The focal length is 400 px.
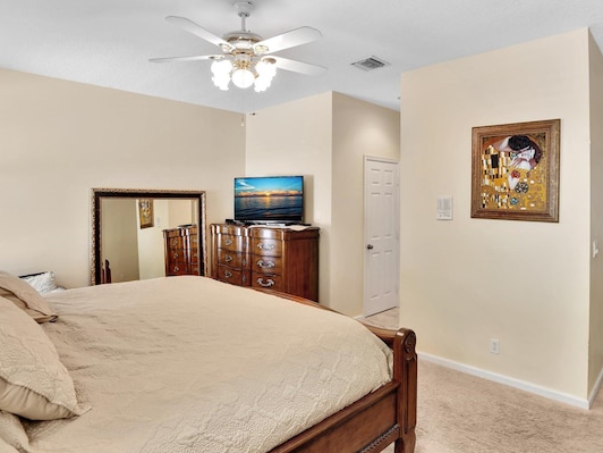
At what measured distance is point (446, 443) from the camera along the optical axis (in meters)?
2.41

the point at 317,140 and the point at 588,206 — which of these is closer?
the point at 588,206

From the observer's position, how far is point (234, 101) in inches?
193

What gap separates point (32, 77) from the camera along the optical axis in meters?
3.89

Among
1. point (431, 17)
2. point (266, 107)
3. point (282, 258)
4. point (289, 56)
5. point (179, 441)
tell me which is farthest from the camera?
point (266, 107)

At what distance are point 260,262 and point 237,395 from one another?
3.16 metres

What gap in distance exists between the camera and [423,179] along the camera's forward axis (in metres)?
3.60

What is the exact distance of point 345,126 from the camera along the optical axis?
181 inches

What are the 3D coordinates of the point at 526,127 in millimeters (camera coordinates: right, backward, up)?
(1705, -2938, 747)

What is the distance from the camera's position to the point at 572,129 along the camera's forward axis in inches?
108

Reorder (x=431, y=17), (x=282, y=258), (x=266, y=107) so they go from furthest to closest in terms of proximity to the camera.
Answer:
(x=266, y=107)
(x=282, y=258)
(x=431, y=17)

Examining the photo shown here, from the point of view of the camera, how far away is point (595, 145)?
2831 mm

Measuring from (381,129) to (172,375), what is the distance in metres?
4.26

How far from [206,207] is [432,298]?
304 centimetres

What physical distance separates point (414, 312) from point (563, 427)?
4.64 ft

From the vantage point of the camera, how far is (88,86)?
422 centimetres

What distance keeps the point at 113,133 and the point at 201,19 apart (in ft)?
7.52

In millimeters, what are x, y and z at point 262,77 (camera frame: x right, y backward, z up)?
(-237, -2443, 911)

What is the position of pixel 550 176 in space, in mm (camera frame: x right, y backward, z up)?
(1820, -2836, 365)

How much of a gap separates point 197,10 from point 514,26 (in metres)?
2.11

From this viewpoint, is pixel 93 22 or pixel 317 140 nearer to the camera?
pixel 93 22

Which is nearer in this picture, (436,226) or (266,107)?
(436,226)

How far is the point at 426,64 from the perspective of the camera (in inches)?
136
